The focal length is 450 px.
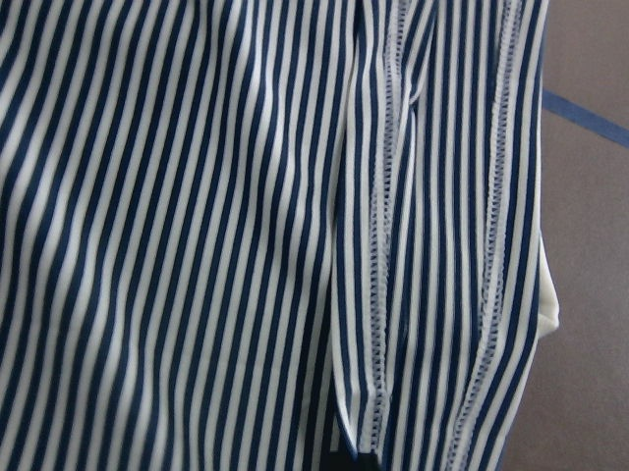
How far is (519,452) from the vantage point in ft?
0.60

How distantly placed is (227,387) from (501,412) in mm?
100

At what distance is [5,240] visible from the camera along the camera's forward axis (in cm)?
14.2

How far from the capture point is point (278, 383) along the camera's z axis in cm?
15.9

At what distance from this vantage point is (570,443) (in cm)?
19.1

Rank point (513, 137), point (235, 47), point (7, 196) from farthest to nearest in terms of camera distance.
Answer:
point (513, 137), point (235, 47), point (7, 196)

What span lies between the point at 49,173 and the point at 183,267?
2.07 inches

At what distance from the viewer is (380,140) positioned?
17.4 centimetres

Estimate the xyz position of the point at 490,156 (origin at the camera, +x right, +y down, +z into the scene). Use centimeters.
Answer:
(7.1, -3.2, 18.5)

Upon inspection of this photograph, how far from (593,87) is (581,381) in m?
0.14

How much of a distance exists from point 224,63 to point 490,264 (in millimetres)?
125

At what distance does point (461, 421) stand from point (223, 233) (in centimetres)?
10.9

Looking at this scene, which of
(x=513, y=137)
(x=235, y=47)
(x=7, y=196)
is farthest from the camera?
(x=513, y=137)

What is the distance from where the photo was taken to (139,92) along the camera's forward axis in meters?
0.16

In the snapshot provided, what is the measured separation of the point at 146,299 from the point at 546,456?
0.562 feet

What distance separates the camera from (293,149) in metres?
0.17

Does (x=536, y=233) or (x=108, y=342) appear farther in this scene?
(x=536, y=233)

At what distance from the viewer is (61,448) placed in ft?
0.46

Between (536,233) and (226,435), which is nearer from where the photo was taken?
(226,435)

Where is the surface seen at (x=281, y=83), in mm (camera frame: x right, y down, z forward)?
(-13, -57, 173)

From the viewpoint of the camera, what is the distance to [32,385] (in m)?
0.14

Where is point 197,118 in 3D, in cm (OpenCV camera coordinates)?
(-4.3, -4.3, 16.7)

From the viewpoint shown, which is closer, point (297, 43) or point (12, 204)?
point (12, 204)
